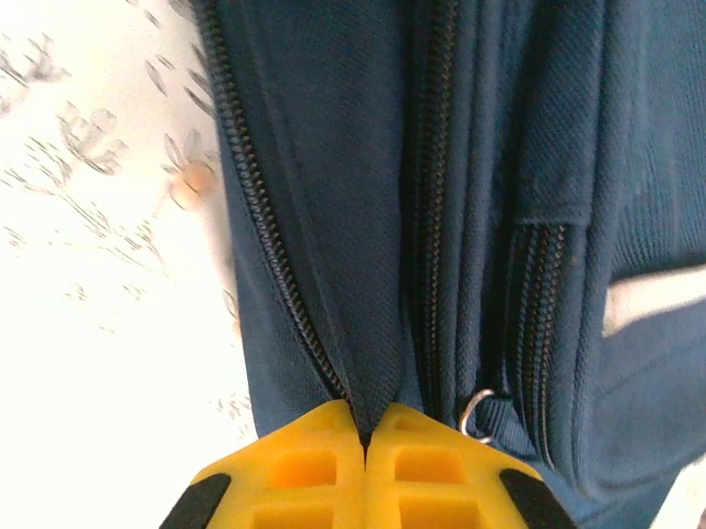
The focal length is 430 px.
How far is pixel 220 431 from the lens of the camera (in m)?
0.169

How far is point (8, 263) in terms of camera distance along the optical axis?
4.78 inches

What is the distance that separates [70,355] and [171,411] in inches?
1.58

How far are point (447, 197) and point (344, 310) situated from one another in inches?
1.37

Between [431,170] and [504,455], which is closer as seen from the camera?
[504,455]

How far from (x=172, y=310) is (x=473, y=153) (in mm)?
113

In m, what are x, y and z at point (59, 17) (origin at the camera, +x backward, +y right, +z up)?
(-0.119, -0.084, 0.070)

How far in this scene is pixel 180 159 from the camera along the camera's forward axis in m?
0.144

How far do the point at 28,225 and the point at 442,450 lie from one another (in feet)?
0.420

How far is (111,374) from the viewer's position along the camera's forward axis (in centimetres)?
14.2

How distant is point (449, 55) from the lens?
0.091m

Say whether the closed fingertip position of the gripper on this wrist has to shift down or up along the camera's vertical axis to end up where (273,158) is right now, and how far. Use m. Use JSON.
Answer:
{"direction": "up", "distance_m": 0.058}

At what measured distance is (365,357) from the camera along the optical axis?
0.092 meters

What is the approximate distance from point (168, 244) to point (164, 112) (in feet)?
0.141

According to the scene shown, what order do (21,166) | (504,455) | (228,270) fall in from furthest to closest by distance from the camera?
(228,270), (21,166), (504,455)

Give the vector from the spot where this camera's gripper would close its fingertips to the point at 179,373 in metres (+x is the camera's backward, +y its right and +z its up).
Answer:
(-0.062, -0.066, -0.005)

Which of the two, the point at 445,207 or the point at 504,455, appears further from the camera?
the point at 445,207

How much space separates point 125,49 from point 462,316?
0.417ft

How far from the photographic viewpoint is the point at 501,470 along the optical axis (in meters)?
0.063

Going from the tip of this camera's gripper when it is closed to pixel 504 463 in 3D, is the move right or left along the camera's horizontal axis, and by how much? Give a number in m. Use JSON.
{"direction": "right", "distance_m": 0.021}

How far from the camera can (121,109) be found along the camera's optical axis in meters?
0.131

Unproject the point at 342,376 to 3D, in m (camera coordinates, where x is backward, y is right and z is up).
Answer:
(-0.093, -0.003, -0.024)

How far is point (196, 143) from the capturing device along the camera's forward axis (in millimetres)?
146

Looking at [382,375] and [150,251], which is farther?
[150,251]

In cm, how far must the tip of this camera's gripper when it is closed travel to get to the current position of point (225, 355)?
8.8

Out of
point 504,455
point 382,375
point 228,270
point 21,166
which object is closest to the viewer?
point 504,455

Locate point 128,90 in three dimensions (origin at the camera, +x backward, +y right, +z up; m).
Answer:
(-0.132, -0.071, 0.054)
